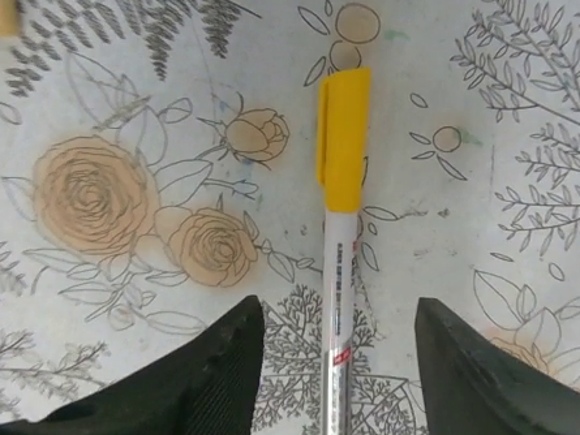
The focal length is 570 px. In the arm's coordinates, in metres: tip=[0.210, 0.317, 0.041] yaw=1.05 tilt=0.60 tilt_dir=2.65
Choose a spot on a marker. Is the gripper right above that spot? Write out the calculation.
Marker: pixel (344, 89)
Where the gripper would land: (344, 274)
Offset right in the image ~ 0.001 m
Offset up in the image ~ 0.056 m
Image right, in the arm's axes = (cos(yaw), sin(yaw)) = (cos(1.05), sin(1.05)) = (0.498, 0.867)
Image up, in the arm's axes = (-sin(yaw), cos(yaw)) = (-0.867, 0.498)
Move = offset right * image right + offset up * image up = 0.001 * (0.498, 0.867) + 0.056 * (-0.867, 0.498) = (-0.048, 0.029) m
Target = tip + move = (0.210, 0.317) + (-0.048, 0.029) = (0.162, 0.346) m
Distance to move = sqrt((-0.048)**2 + 0.029**2) = 0.056 m
Lined up (within 0.02 m)? 0.056 >= 0.02, so no
